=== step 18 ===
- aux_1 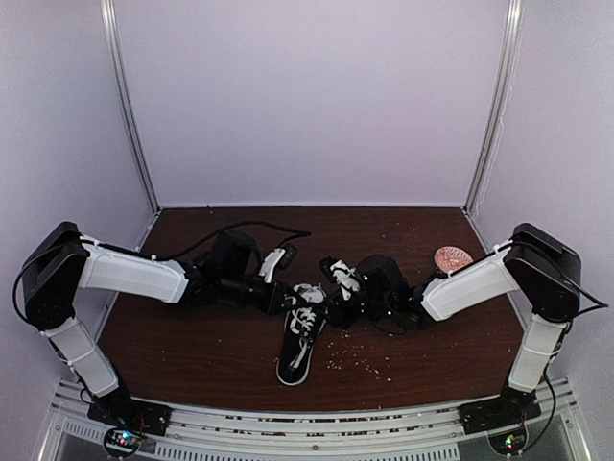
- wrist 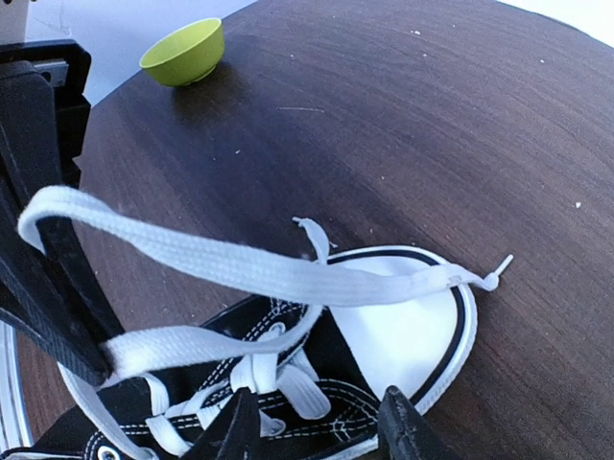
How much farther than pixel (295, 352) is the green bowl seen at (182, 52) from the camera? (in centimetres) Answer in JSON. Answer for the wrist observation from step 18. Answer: {"answer_cm": 18.1}
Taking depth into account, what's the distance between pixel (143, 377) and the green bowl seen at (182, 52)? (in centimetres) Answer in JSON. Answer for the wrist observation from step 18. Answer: {"answer_cm": 31.5}
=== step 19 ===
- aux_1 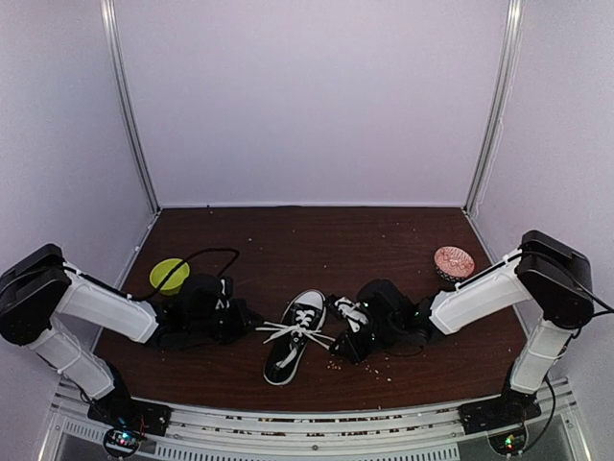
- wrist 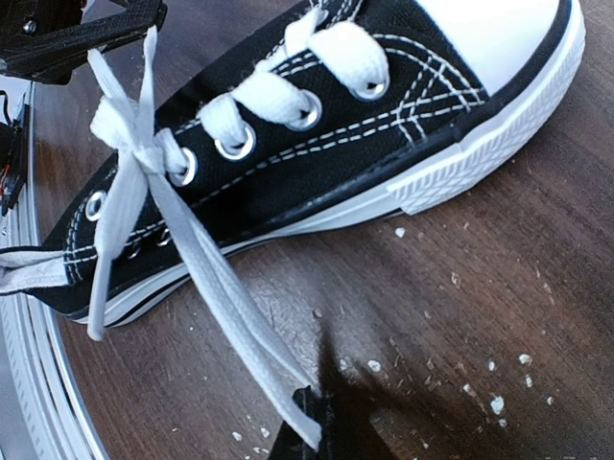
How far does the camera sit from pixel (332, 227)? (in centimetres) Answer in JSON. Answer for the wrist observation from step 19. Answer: {"answer_cm": 9.1}
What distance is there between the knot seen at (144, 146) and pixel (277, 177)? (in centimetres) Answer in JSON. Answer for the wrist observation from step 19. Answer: {"answer_cm": 3.4}
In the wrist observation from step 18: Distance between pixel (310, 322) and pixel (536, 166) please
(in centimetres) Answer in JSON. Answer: {"answer_cm": 18.0}
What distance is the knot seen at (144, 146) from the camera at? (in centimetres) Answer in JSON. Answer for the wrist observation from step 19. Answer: {"answer_cm": 7.0}
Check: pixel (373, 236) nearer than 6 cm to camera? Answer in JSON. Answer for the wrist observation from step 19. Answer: {"answer": false}
